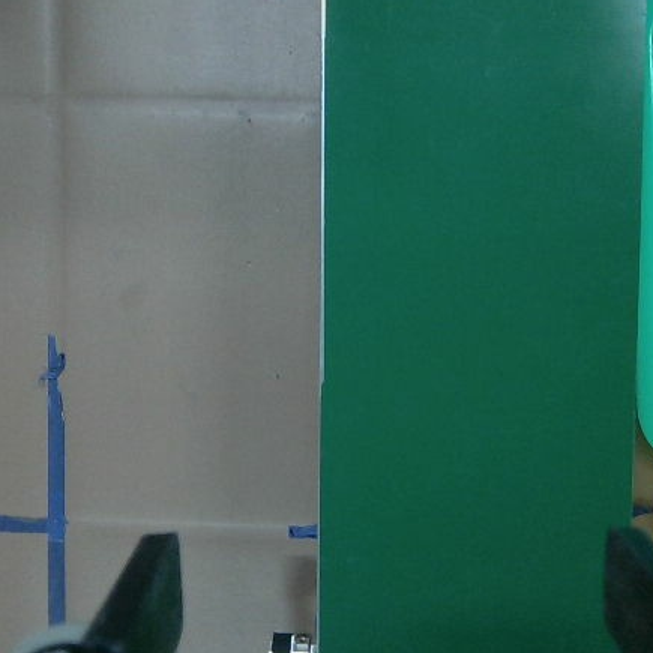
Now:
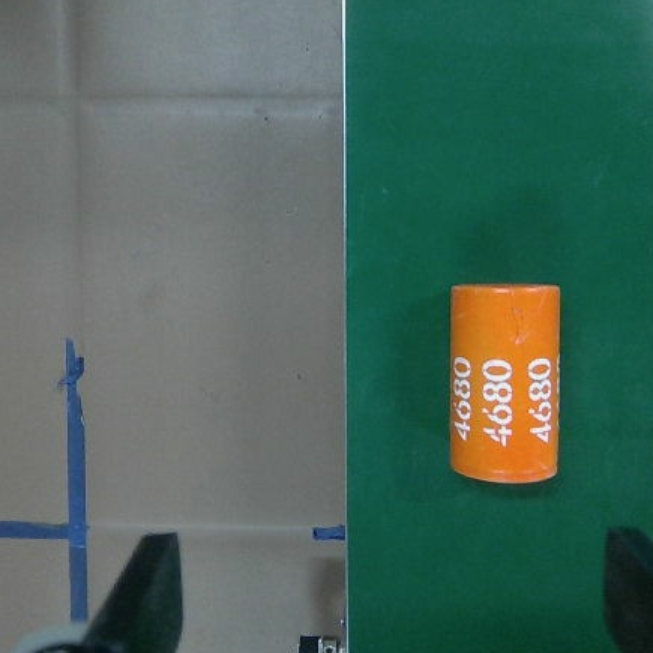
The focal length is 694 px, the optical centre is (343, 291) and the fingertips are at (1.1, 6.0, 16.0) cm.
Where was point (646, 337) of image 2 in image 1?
[615, 343]
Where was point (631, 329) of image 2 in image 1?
[600, 336]
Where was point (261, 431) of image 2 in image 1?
[239, 430]
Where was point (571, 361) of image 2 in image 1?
[541, 367]
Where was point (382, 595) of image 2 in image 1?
[352, 593]
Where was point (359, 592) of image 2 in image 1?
[330, 590]
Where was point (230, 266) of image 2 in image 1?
[211, 265]
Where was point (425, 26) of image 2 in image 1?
[404, 38]
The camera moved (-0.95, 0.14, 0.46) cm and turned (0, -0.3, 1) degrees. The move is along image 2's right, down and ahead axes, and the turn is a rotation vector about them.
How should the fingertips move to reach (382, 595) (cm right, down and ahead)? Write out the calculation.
In image 1: (352, 593)
Lens distortion: small
Without the rotation = (352, 593) rotated by (0, 0.3, -1) degrees = (361, 593)
Parallax in x = 361 - 382 = -21 px
Pixels from centre = 361 - 343 = 18 px
Depth = (focal length * move right - pixels from centre * move ahead) / parallax = (694 * (-0.95) - 18 * 0.46) / (-21) = (-659.3 - 8.28) / (-21) = -667.58 / (-21) = 31.8 cm
Right of the camera = (x - centre x) * depth / focal length = (382 - 343) * 31.8 / 694 = 1.8 cm
Down from the camera = (y - centre y) * depth / focal length = (595 - 291) * 31.8 / 694 = 13.9 cm
Offset = (right, down, depth) - fingertips = (1.8, 13.9, 31.8) - (1.1, 6.0, 16.0) = (0.7, 7.9, 15.8) cm
If I closed now, would that point be between the fingertips? no
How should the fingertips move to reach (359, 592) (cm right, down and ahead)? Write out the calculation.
In image 1: (330, 590)
Lens distortion: small
Without the rotation = (330, 590) rotated by (0, 0.3, -1) degrees = (339, 590)
Parallax in x = 339 - 359 = -20 px
Pixels from centre = 339 - 343 = -4 px
Depth = (focal length * move right - pixels from centre * move ahead) / parallax = (694 * (-0.95) - (-4) * 0.46) / (-20) = (-659.3 - (-1.84)) / (-20) = -657.46 / (-20) = 32.9 cm
Right of the camera = (x - centre x) * depth / focal length = (359 - 343) * 32.9 / 694 = 0.8 cm
Down from the camera = (y - centre y) * depth / focal length = (592 - 291) * 32.9 / 694 = 14.3 cm
Offset = (right, down, depth) - fingertips = (0.8, 14.3, 32.9) - (1.1, 6.0, 16.0) = (-0.3, 8.3, 16.9) cm
If I closed now, would that point be between the fingertips? no
